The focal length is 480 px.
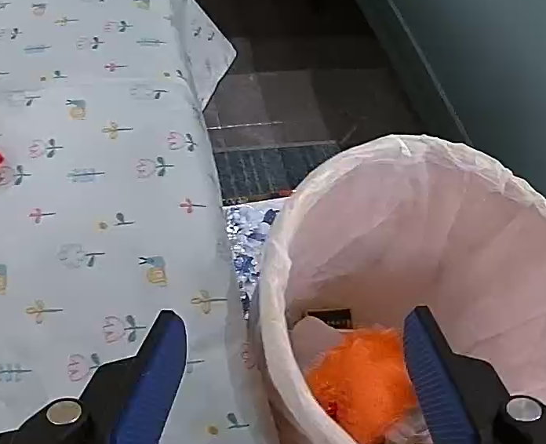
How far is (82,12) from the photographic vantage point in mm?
370

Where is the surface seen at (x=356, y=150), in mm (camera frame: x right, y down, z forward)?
(54, -46, 309)

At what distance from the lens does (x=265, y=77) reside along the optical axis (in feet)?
3.226

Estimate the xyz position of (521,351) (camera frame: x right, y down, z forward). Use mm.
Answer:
(206, 111, 357)

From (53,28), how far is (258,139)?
22.31 inches

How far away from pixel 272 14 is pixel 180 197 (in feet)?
3.036

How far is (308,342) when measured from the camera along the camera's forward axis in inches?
15.09

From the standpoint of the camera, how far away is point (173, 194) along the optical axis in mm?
300

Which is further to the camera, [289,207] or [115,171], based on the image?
[115,171]

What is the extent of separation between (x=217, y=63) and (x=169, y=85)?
0.225 m

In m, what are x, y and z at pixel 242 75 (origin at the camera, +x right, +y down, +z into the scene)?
(-0.064, -0.303, 0.974)

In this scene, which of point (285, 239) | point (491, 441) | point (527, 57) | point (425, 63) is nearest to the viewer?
point (491, 441)

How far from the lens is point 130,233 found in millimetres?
283

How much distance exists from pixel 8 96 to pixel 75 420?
1.034 ft

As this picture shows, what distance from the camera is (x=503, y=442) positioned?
0.237ft

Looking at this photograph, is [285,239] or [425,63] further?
[425,63]

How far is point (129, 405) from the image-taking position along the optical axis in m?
0.084

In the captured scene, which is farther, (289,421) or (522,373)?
(522,373)

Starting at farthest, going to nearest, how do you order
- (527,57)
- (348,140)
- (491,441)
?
(348,140) > (527,57) > (491,441)

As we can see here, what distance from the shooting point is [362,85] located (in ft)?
3.362

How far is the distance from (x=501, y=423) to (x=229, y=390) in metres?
0.194

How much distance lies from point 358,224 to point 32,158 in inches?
9.77

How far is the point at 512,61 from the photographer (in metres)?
0.549
